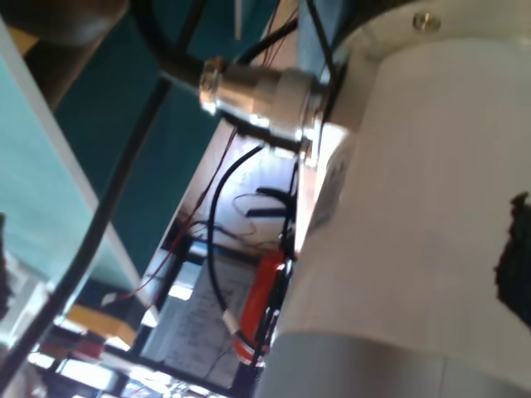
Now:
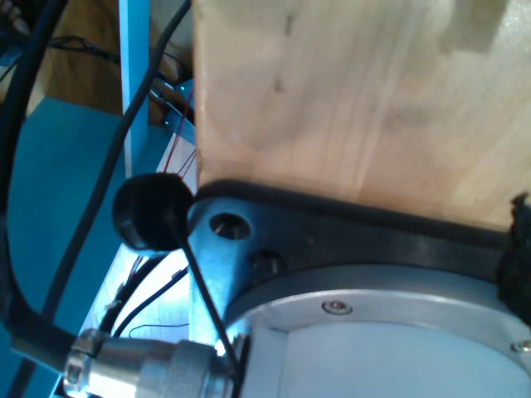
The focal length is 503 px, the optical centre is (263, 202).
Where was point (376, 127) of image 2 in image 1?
out of view
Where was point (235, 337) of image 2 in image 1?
[335, 60]
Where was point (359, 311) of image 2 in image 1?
[446, 25]
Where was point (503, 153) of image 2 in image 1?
out of view
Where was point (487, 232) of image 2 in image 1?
out of view
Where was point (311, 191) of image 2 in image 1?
out of view
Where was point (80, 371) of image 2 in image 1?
[212, 79]
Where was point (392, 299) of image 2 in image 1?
[477, 4]
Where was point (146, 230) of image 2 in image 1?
out of view
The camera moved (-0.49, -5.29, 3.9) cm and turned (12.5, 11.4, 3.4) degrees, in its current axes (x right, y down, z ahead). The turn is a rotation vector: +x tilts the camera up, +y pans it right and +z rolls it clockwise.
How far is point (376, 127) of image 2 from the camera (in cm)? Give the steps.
In image 1: out of view, so can't triangulate
Depth ≈ 11.5 cm
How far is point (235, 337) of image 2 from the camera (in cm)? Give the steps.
In image 1: (335, 60)
Lens distortion: small
Corrected for the turn = (335, 60) rotated by (-12.5, -11.4, -3.4) degrees = (228, 173)
Disparity in y = 173 − 337 = -164 px
Pixels from centre = 173 − 202 = -29 px
Depth = (focal length × move down − pixels from centre × move ahead) / disparity = (503 × (-5.29) − (-29) × 3.9) / (-164) = (-2660.87 − (-113.1)) / (-164) = -2547.77 / (-164) = 15.5 cm
